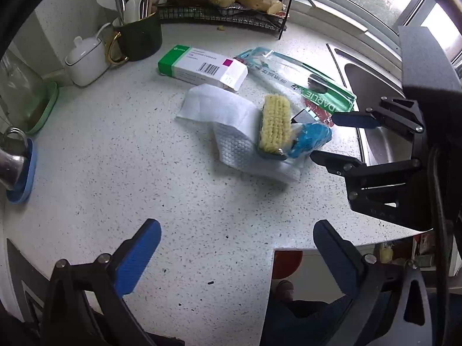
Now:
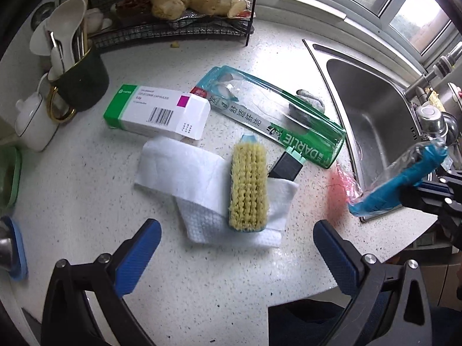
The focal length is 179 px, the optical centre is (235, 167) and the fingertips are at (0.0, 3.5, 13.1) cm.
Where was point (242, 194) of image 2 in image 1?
[271, 124]
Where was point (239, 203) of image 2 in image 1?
[268, 129]
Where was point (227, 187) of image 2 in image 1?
[258, 122]
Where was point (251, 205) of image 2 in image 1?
[278, 131]
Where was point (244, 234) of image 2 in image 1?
[268, 161]
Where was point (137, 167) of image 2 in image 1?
[181, 104]
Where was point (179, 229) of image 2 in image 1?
[208, 154]
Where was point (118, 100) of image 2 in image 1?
[173, 54]
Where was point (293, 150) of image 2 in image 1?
[309, 110]
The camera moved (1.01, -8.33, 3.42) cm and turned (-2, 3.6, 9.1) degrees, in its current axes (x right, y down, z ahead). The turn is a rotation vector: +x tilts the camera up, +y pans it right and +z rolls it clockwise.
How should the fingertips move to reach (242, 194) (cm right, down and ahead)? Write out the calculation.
Same point in image 1: (271, 124)
Lens distortion: small
Without the rotation = (271, 124) rotated by (2, -3.6, -9.1) degrees = (252, 114)
Parallax in y = 114 - 194 = -80 px
Pixels from centre = 114 - 167 = -53 px
Depth = (focal length * move down - pixels from centre * move ahead) / parallax = (179 * (-8.33) - (-53) * 3.42) / (-80) = (-1491.07 - (-181.26)) / (-80) = -1309.81 / (-80) = 16.4 cm
Right of the camera = (x - centre x) * depth / focal length = (242 - 235) * 16.4 / 179 = 0.6 cm
Down from the camera = (y - centre y) * depth / focal length = (194 - 167) * 16.4 / 179 = 2.5 cm
From the fingertips = (right, down, depth) - fingertips = (0.6, 2.5, 16.4) - (0.0, 3.5, 13.1) = (0.6, -1.0, 3.3) cm
Between the fingers? no
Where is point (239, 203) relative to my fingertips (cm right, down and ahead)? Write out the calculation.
Same point in image 1: (268, 129)
Lens distortion: small
Without the rotation = (268, 129) rotated by (2, -3.6, -9.1) degrees = (250, 119)
Parallax in y = 119 - 203 = -84 px
Pixels from centre = 119 - 167 = -48 px
Depth = (focal length * move down - pixels from centre * move ahead) / parallax = (179 * (-8.33) - (-48) * 3.42) / (-84) = (-1491.07 - (-164.16)) / (-84) = -1326.91 / (-84) = 15.8 cm
Right of the camera = (x - centre x) * depth / focal length = (239 - 235) * 15.8 / 179 = 0.4 cm
Down from the camera = (y - centre y) * depth / focal length = (203 - 167) * 15.8 / 179 = 3.2 cm
From the fingertips = (right, down, depth) - fingertips = (0.4, 3.2, 15.8) - (0.0, 3.5, 13.1) = (0.4, -0.3, 2.7) cm
Between the fingers? no
